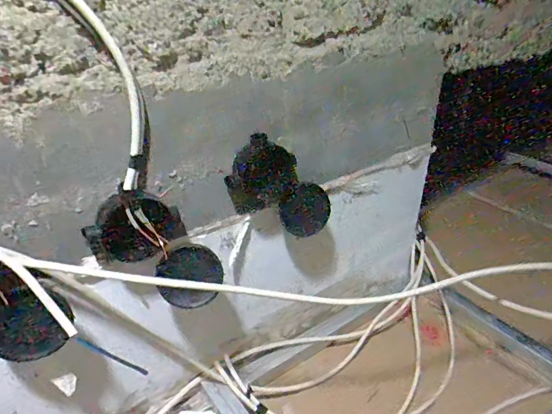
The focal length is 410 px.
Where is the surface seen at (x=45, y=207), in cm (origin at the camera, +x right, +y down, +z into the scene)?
(-24.2, 0.1, 45.1)

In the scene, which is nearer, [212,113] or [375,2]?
[212,113]

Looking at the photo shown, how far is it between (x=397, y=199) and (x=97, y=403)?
627 mm

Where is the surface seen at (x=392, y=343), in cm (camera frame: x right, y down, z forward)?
(23.9, 27.9, 81.8)

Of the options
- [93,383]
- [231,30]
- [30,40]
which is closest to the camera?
[30,40]

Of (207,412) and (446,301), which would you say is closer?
(207,412)

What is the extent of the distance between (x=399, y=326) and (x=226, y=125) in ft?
1.84

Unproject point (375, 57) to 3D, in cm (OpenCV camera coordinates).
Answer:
(16.1, -24.1, 65.0)

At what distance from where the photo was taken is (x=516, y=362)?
2.557 feet

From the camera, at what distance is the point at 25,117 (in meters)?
0.41

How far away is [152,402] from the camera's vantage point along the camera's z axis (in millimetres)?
660

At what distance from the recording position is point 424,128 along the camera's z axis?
79.3 centimetres

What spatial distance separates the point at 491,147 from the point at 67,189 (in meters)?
0.62

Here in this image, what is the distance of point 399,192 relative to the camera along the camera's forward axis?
2.679 ft

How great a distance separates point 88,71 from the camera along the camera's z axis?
0.43m

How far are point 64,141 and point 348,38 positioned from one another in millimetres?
406

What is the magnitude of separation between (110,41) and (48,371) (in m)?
0.41

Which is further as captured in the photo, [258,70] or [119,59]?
[258,70]

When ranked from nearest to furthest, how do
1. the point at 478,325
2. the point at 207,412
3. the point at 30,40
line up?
the point at 30,40, the point at 207,412, the point at 478,325

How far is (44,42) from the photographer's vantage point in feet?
1.34

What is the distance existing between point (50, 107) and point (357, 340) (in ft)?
2.19

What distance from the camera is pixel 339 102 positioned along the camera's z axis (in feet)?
2.13

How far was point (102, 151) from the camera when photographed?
456 millimetres
